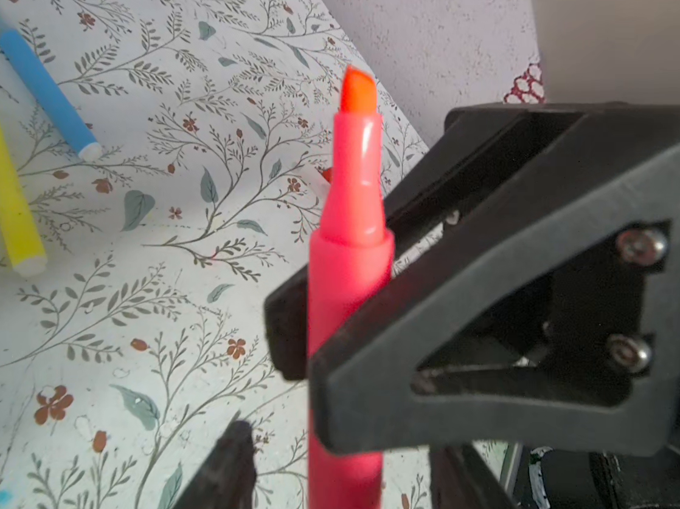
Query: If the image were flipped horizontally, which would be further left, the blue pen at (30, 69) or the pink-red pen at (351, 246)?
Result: the pink-red pen
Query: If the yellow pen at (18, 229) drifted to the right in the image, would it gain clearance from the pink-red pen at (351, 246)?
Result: no
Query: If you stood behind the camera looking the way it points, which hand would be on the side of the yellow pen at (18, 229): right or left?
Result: left
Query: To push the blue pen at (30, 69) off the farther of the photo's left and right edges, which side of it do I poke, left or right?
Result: left
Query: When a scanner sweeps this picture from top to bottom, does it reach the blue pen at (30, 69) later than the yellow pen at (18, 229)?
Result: no
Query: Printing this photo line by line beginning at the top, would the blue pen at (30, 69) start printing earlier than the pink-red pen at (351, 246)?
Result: yes
